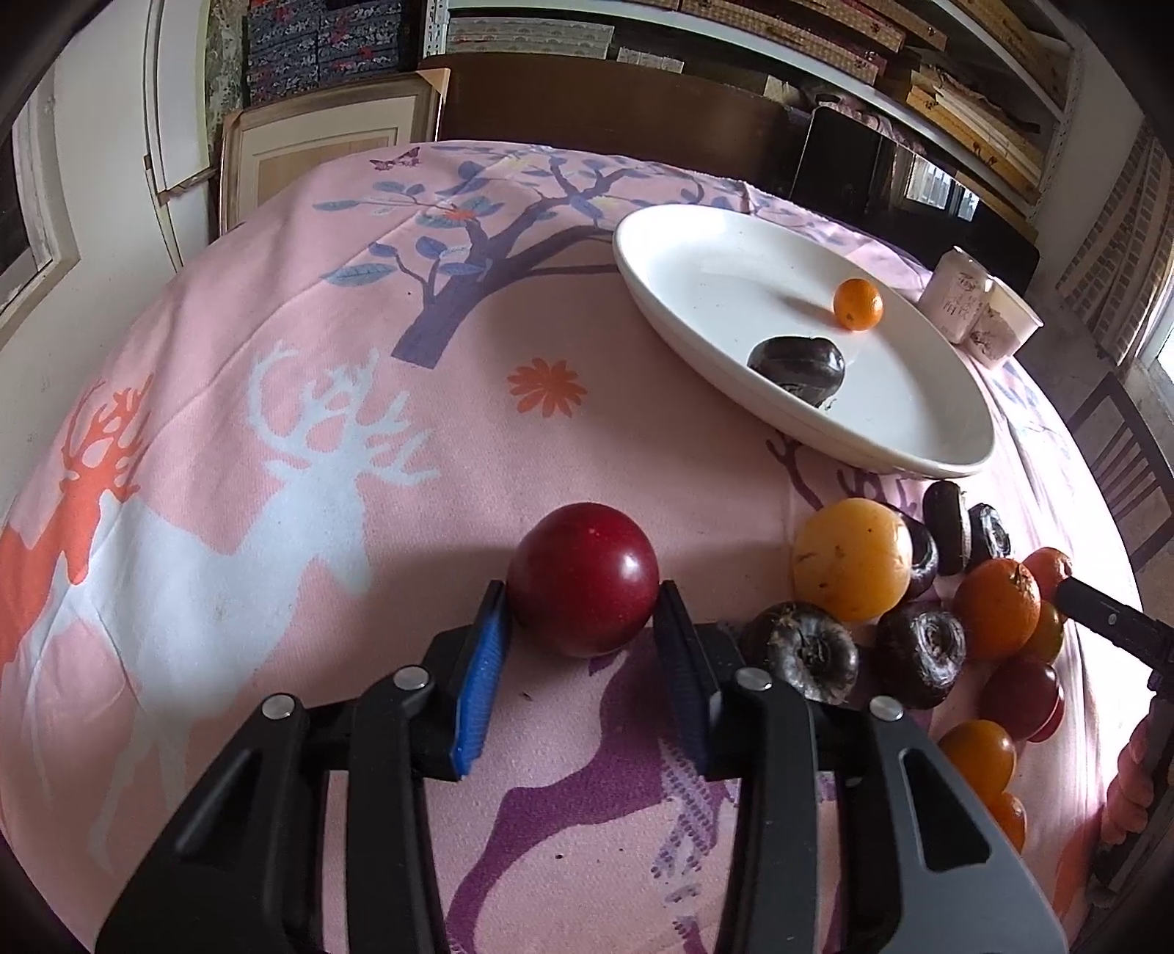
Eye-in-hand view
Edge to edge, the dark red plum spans 3.8 centimeters.
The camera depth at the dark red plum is 10.0 centimeters.
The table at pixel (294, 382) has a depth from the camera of 16.1 centimeters.
